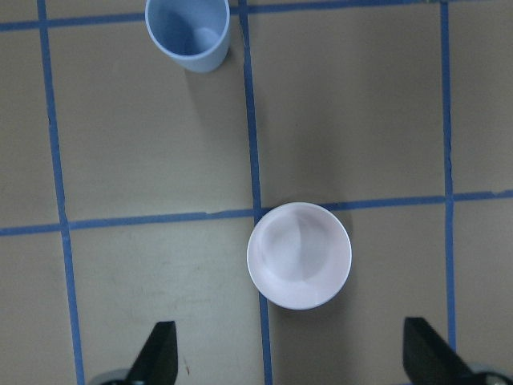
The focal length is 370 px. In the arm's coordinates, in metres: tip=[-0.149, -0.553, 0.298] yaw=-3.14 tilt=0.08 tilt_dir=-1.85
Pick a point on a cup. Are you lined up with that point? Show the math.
Cup: pixel (189, 30)
Going straight down, the gripper lands at: (265, 230)
Offset right in the picture: about -0.086 m
Offset up in the picture: about 0.242 m
Picture right, in the arm's axes = (cos(yaw), sin(yaw)) = (cos(-3.14), sin(-3.14)) = (-1.000, -0.002)
Picture up, in the arm's axes = (-sin(yaw), cos(yaw)) = (0.002, -1.000)
Move = offset right * picture right + offset up * picture up = -0.086 * (-1.000, -0.002) + 0.242 * (0.002, -1.000) = (0.086, -0.242) m
Target = tip + move = (-0.149, -0.553) + (0.086, -0.242) = (-0.063, -0.795) m
Distance to move = sqrt(0.086^2 + (-0.242)^2) = 0.257 m
Lined up (within 0.02 m)? 0.257 >= 0.02, so no
